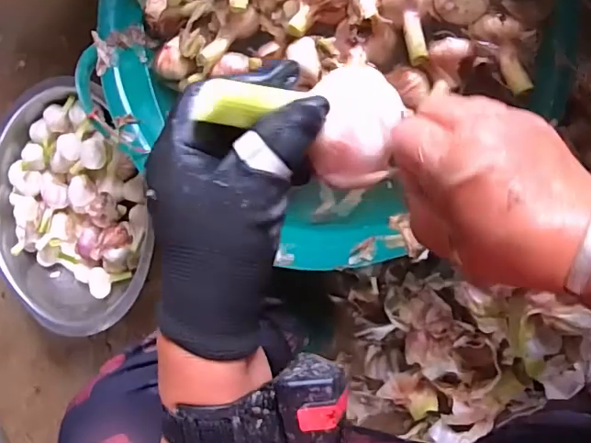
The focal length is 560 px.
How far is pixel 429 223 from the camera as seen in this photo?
26.2 centimetres

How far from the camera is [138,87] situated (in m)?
0.65

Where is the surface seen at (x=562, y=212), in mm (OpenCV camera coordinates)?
(114, -3, 224)

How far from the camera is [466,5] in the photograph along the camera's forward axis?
0.52 metres

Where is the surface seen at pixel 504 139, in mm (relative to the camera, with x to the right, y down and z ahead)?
(91, -36, 232)

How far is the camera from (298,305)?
25.65 inches

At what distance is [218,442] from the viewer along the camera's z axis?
10.45 inches

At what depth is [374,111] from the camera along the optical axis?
10.99 inches

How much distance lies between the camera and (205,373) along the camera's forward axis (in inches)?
10.48

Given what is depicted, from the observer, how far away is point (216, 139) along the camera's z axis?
266 millimetres

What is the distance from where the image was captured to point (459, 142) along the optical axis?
0.23 metres
